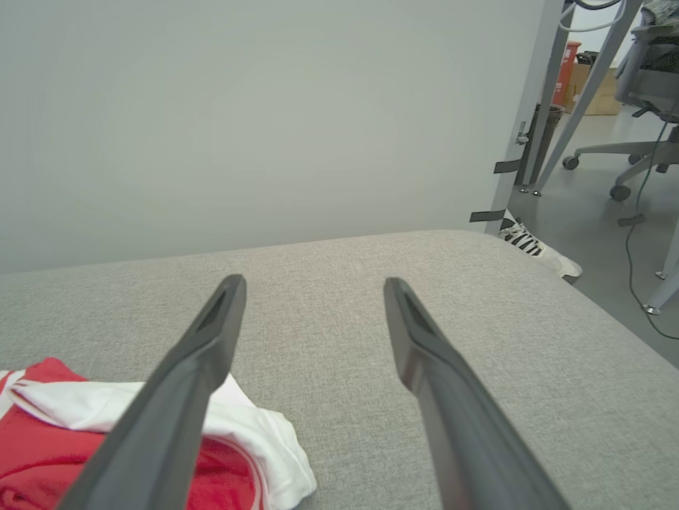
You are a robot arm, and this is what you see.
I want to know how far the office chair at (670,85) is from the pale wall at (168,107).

1.547 metres.

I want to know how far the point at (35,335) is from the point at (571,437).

0.382 metres.

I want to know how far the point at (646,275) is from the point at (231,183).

1.060 metres.

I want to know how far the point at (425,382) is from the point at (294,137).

0.468 metres.

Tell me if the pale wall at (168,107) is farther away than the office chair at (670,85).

No.

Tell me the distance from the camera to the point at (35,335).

0.247 metres.

